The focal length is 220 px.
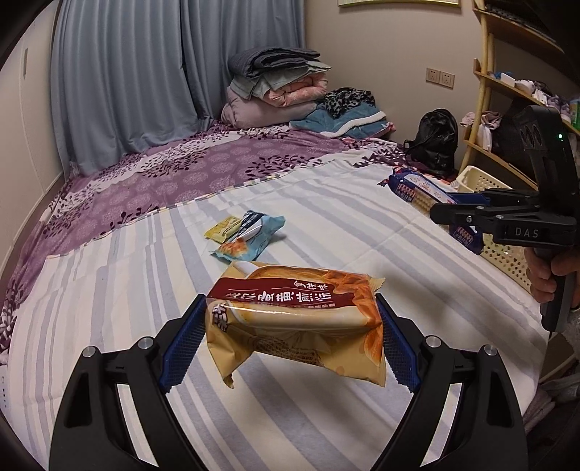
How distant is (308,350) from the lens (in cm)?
9.5

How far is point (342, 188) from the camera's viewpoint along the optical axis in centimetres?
50.7

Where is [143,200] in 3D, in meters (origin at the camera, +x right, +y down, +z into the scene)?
(-0.487, -0.124, 0.632)

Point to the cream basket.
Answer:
(504,253)

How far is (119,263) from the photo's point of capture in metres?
0.337

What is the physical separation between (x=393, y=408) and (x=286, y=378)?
109 mm

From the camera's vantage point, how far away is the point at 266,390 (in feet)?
0.571

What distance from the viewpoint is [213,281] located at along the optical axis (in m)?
0.288

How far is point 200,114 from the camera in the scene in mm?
1194

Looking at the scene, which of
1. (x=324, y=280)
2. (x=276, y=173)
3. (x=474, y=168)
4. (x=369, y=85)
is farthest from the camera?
(x=369, y=85)

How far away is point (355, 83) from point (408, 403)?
1654 mm

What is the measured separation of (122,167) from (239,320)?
1.242 meters

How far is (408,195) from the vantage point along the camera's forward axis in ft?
0.583

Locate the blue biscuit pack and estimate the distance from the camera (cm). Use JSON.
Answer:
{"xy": [420, 188], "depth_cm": 17.1}

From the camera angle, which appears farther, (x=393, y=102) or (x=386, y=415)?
(x=393, y=102)

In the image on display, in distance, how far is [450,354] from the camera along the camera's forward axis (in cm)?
5.7

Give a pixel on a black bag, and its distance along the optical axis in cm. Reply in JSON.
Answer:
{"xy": [435, 141], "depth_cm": 78.1}

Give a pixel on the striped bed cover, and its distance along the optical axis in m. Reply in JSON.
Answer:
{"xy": [344, 225], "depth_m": 0.374}

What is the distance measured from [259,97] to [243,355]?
1.334m

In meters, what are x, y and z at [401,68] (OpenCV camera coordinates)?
(0.662, -0.990, 0.893)

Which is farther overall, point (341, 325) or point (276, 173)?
point (276, 173)
